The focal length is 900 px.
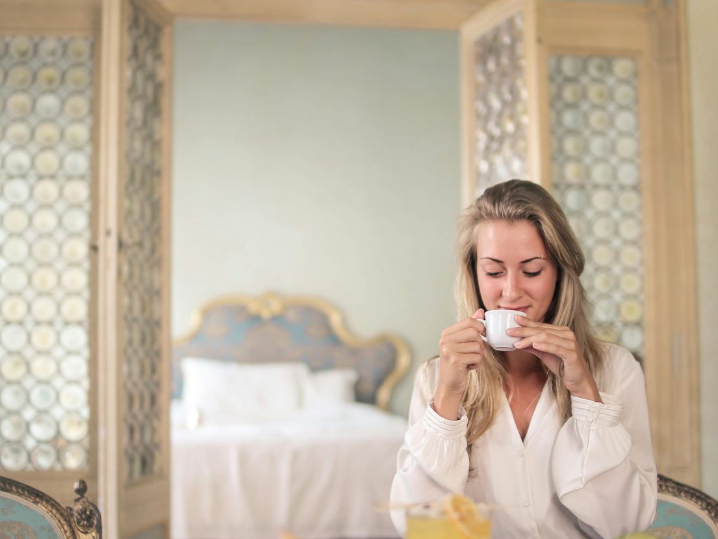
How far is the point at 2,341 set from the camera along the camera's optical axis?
141 inches

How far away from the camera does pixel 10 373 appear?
3588 mm

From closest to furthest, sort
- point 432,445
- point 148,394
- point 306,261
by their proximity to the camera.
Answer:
point 432,445
point 148,394
point 306,261

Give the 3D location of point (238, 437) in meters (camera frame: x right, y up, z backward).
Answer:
(-0.66, -0.92, -4.86)

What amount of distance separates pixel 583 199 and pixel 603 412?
2.47 metres

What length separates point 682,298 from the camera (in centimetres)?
383

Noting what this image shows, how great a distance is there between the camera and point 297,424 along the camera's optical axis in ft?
17.9

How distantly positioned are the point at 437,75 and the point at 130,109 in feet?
12.5

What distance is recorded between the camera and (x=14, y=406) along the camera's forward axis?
3571 millimetres

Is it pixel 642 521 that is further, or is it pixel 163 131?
pixel 163 131

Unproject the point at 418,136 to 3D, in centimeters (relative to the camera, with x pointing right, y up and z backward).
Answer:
(45, 101, -687)

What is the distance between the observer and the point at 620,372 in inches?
67.1

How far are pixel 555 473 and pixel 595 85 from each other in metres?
2.75

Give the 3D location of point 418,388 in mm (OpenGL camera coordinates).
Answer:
(117, -232, -1747)

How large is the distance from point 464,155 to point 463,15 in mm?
595

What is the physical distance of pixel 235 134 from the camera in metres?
6.74

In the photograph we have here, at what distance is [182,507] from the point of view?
4732mm

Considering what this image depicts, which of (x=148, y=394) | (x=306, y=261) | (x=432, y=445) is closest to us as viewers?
(x=432, y=445)

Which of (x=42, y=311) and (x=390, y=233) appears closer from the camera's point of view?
(x=42, y=311)

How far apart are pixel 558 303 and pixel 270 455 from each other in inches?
129

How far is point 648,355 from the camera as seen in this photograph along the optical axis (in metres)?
3.83

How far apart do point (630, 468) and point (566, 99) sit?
269 centimetres

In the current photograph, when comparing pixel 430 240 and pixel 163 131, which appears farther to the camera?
pixel 430 240
